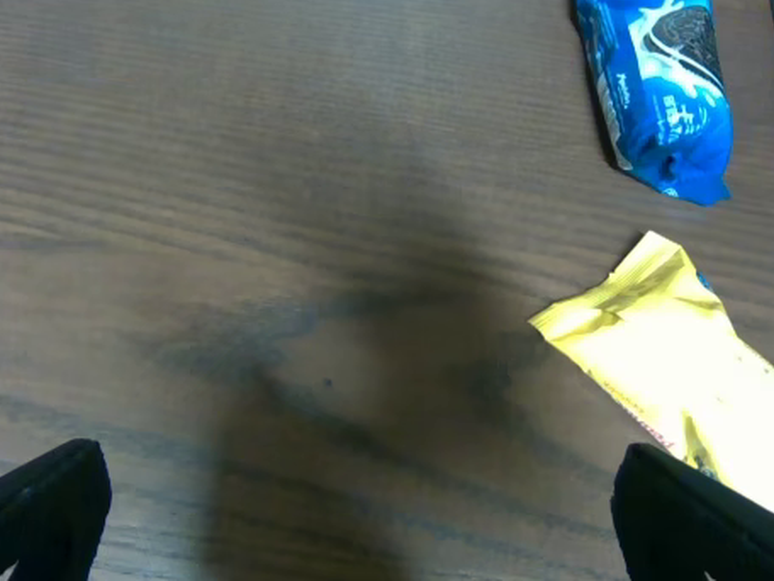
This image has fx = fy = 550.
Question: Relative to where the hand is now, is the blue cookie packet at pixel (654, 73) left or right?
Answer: Right.

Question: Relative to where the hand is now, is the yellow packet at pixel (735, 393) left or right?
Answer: Right.

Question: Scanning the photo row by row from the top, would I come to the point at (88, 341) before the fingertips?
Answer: Yes.

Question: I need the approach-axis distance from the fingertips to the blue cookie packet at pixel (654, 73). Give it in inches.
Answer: Roughly 6.2 inches.

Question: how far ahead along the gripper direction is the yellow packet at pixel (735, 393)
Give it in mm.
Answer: Roughly 67 millimeters.

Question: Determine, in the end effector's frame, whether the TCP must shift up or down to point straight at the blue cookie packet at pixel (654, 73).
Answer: Up.

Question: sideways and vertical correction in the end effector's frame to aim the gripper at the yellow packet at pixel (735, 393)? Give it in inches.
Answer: 4.7 inches right / 1.4 inches down.

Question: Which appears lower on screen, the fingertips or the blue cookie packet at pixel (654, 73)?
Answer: The fingertips.

